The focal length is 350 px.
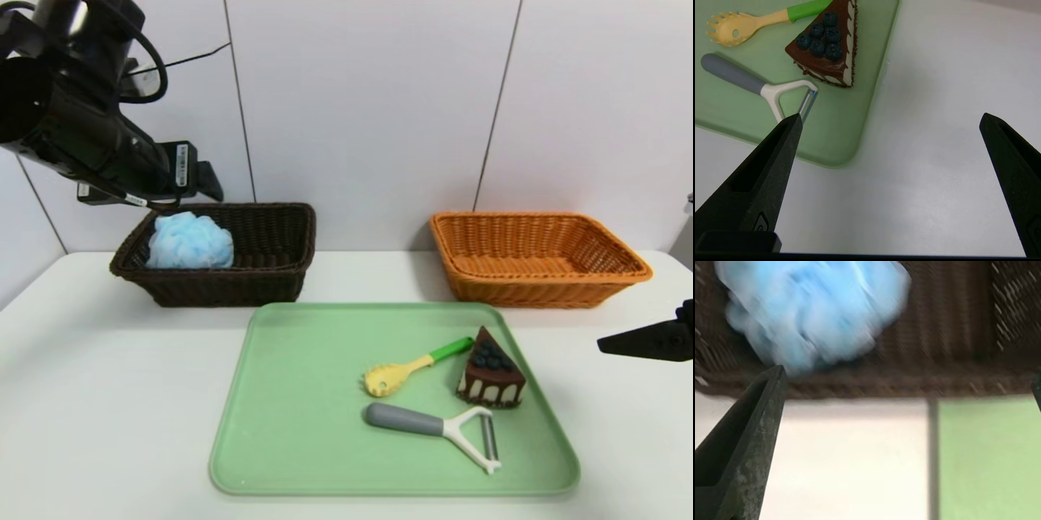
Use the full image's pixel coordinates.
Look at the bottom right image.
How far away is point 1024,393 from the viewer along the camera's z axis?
0.25 m

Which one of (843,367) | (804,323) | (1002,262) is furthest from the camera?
(1002,262)

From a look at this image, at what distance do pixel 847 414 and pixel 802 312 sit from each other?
0.13 meters

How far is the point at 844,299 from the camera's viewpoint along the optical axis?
0.24 m

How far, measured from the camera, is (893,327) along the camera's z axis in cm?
34.1

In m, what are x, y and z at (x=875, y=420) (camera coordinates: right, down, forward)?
(0.008, 0.029, 0.340)

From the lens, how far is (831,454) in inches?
13.19

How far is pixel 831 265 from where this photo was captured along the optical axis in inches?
9.25

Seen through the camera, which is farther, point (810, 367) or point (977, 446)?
point (977, 446)

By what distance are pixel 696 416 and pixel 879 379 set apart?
0.20 m

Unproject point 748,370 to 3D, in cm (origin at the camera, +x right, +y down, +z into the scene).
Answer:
(-8.9, -1.5, 26.6)

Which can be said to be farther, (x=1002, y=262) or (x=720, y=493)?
(x=1002, y=262)

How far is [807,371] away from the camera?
0.26m

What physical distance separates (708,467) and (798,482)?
0.26 meters

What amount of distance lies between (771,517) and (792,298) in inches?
8.00

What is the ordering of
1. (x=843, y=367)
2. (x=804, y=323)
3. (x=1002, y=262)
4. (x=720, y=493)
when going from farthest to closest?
(x=1002, y=262)
(x=843, y=367)
(x=804, y=323)
(x=720, y=493)

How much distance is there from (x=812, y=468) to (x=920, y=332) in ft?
0.55

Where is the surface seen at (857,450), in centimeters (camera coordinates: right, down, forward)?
(-0.9, 5.7, 33.6)

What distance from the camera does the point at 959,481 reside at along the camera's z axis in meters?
0.33

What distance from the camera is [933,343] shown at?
34.0 centimetres

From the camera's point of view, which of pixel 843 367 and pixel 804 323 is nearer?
pixel 804 323

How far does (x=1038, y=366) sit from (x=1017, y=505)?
0.14 metres

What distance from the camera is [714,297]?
0.892ft
